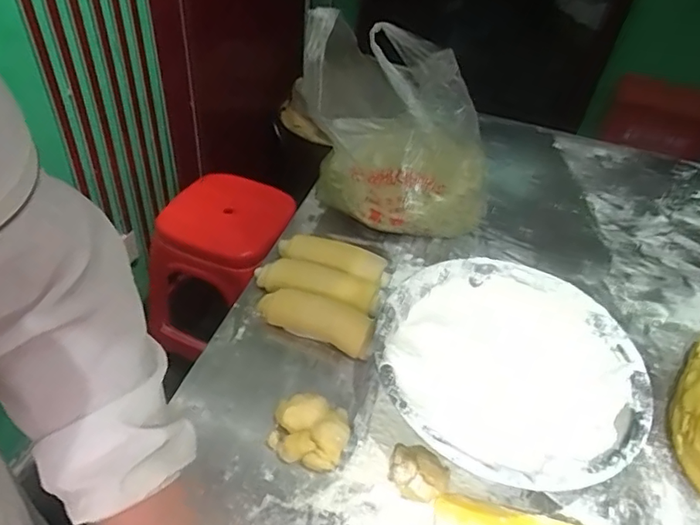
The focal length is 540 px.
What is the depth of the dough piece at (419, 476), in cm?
53.1
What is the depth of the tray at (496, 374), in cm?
59.4
